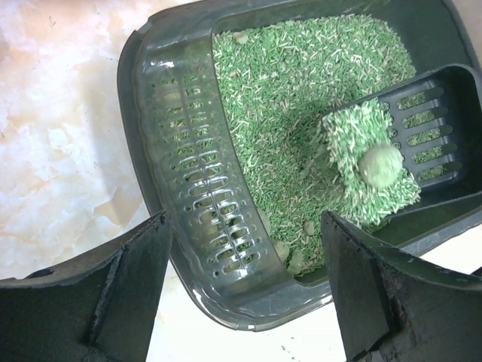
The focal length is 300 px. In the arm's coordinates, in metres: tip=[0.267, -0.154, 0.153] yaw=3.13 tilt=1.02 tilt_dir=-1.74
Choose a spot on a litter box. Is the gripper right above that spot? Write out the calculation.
Litter box: pixel (246, 290)
Spot straight below the gripper: (224, 219)
Offset right in the image ≈ 0.016 m
Offset up in the image ≈ -0.050 m
Image right, in the arm's axes = (cos(yaw), sin(yaw)) = (cos(3.13), sin(3.13)) = (-1.000, 0.012)
Image up, in the arm's axes = (-sin(yaw), cos(yaw)) = (-0.012, -1.000)
Move = offset right × image right + offset up × image up = 0.016 × (-1.000, 0.012) + (-0.050) × (-0.012, -1.000) = (-0.015, 0.050) m
New position = tip + move = (0.267, -0.154) + (-0.015, 0.050) = (0.252, -0.104) m
Distance to move = √((-0.015)² + 0.050²) = 0.052 m
Lined up (within 0.02 m)? 0.052 ≥ 0.02, so no
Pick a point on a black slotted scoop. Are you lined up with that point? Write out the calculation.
Black slotted scoop: pixel (434, 108)
Spot straight below the gripper: (224, 219)
Offset right in the image ≈ 0.226 m
Offset up in the image ≈ 0.116 m
Image right, in the arm's axes = (cos(yaw), sin(yaw)) = (cos(3.13), sin(3.13)) = (-1.000, 0.012)
Image up, in the arm's axes = (-sin(yaw), cos(yaw)) = (-0.012, -1.000)
Move = offset right × image right + offset up × image up = 0.226 × (-1.000, 0.012) + 0.116 × (-0.012, -1.000) = (-0.227, -0.113) m
New position = tip + move = (0.267, -0.154) + (-0.227, -0.113) = (0.040, -0.267) m
Distance to move = √((-0.227)² + (-0.113)²) = 0.254 m
Lined up (within 0.02 m)? 0.254 ≥ 0.02, so no
